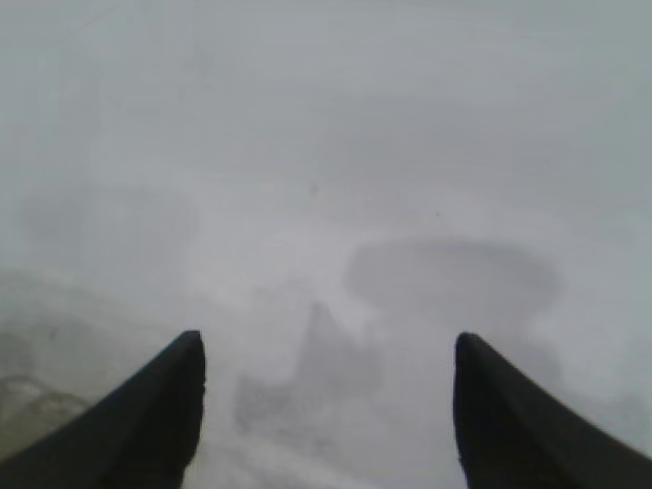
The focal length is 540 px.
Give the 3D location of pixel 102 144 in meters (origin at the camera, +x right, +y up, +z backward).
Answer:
(-0.113, 0.051, -0.276)

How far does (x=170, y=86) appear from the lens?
0.274 m

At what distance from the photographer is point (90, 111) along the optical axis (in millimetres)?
281

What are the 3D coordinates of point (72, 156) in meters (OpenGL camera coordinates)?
(-0.130, 0.045, -0.278)

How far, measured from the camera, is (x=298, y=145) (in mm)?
251

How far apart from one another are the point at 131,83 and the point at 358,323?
6.69 inches

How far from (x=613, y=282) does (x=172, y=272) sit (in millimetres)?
188

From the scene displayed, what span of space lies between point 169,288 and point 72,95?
121mm

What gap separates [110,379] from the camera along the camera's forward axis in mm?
251

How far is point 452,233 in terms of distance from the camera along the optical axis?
0.228 metres

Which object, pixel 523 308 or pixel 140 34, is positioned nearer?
pixel 523 308

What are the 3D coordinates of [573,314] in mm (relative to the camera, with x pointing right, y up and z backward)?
(97, -27, -212)

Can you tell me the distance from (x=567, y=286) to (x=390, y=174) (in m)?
0.086

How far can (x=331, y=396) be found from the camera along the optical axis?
0.226 meters

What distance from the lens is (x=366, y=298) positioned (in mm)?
231

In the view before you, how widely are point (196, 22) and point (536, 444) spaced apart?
10.36 inches

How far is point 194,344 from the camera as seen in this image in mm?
113

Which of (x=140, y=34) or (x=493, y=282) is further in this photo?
(x=140, y=34)

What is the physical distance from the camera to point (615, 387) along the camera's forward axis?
205 mm

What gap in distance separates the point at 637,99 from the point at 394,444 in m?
0.172
